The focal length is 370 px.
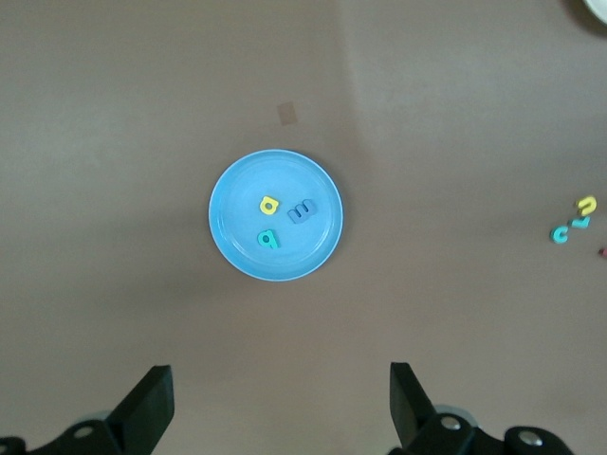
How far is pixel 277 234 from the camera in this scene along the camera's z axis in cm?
56.9

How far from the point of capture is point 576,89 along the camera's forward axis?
1.713 feet

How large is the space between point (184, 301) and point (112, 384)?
210 mm

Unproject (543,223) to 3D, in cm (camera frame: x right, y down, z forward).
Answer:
(36.9, -1.3, 56.7)

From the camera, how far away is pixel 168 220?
57.0 cm

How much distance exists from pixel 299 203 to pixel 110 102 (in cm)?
31.1

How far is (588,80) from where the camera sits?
51.9 centimetres

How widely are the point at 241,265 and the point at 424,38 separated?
1.382 ft

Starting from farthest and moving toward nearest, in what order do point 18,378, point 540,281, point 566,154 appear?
point 18,378 > point 540,281 > point 566,154

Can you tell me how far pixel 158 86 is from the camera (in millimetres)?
525

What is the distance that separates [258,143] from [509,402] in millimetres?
616

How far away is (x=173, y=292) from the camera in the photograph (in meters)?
0.598

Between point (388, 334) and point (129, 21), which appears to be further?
point (388, 334)

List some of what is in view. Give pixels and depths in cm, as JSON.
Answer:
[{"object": "blue plate", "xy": [231, 223], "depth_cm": 56.1}]

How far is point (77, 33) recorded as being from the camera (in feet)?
1.671

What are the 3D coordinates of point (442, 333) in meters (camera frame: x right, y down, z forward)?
(0.227, 0.170, 0.611)

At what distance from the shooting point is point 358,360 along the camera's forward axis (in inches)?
24.56

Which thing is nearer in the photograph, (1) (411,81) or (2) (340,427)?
(1) (411,81)
